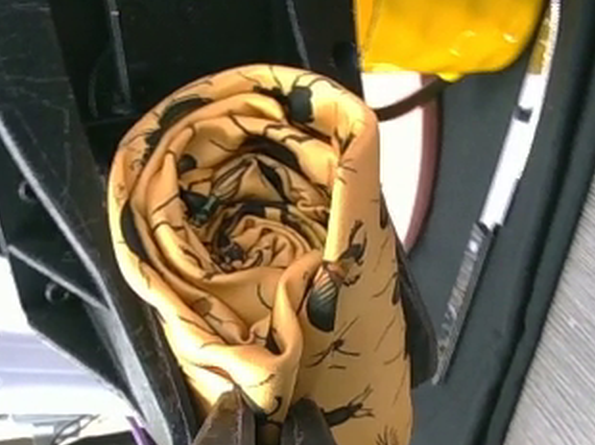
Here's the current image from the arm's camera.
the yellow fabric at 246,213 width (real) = 0.05 metres.
